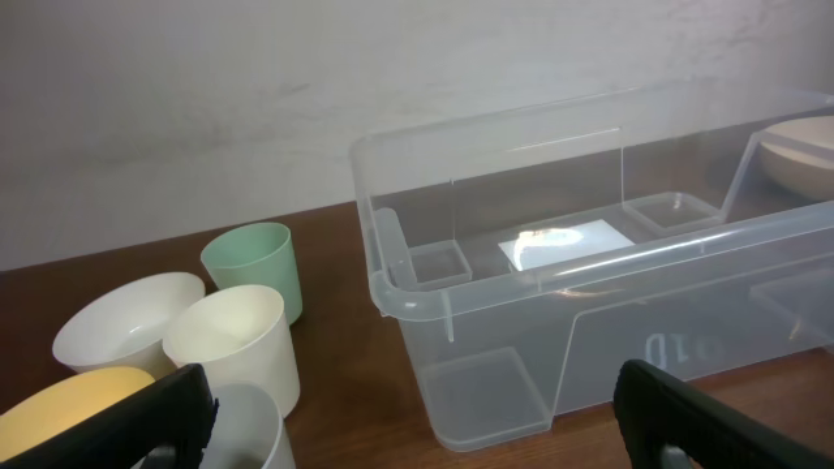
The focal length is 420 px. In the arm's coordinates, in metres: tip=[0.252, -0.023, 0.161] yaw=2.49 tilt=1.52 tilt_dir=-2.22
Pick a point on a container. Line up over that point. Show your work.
Container: pixel (589, 239)
Where the gripper would land: below the picture
Error right in the picture ≈ 0.160 m
Error up in the picture ≈ 0.318 m
Picture right, in the arm's axes = (cos(yaw), sin(yaw)) = (cos(2.49), sin(2.49)) = (-0.795, 0.606)
Picture up, in the arm's axes = (-sin(yaw), cos(yaw)) = (-0.606, -0.795)
Move = error right × picture right + error up × picture up = 0.160 × (-0.795, 0.606) + 0.318 × (-0.606, -0.795) = (-0.320, -0.156) m
Target = tip + move = (0.252, -0.023) + (-0.320, -0.156) = (-0.068, -0.179) m
Distance to move = √((-0.320)² + (-0.156)²) = 0.356 m
Lined up to begin with (within 0.02 m)? 0.356 ≥ 0.02, so no
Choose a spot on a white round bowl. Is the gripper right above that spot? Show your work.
White round bowl: pixel (111, 334)
Where the gripper would land: below the picture
Error right in the picture ≈ -0.314 m
Error up in the picture ≈ 0.235 m
Picture right, in the arm's axes = (cos(yaw), sin(yaw)) = (cos(2.49), sin(2.49)) = (-0.795, 0.606)
Picture up, in the arm's axes = (-sin(yaw), cos(yaw)) = (-0.606, -0.795)
Move = error right × picture right + error up × picture up = -0.314 × (-0.795, 0.606) + 0.235 × (-0.606, -0.795) = (0.107, -0.377) m
Target = tip + move = (0.252, -0.023) + (0.107, -0.377) = (0.359, -0.400) m
Distance to move = √(0.107² + (-0.377)²) = 0.392 m
Lined up (within 0.02 m)? 0.392 ≥ 0.02, so no
